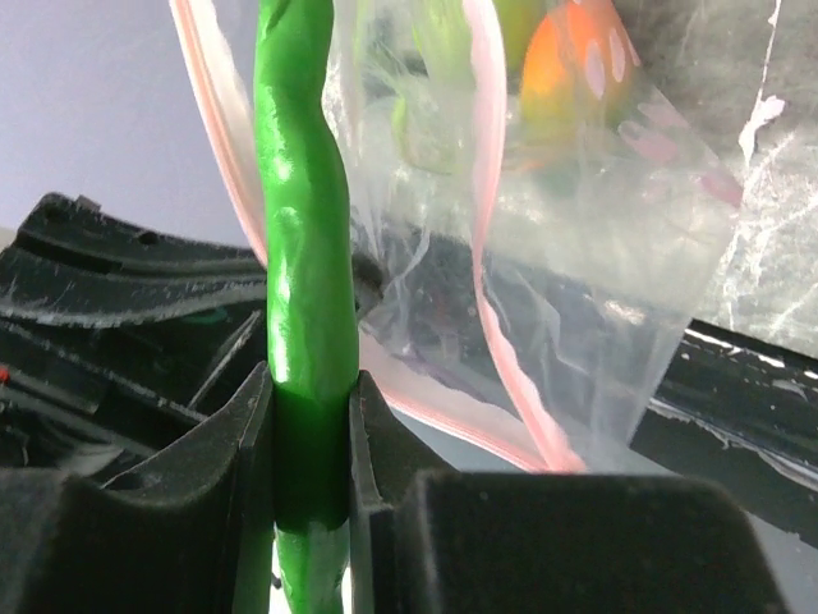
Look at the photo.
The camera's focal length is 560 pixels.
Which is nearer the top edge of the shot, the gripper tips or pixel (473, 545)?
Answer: the gripper tips
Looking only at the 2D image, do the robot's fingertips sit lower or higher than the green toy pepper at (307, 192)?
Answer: lower
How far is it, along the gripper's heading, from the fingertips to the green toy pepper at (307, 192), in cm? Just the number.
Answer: 1.7
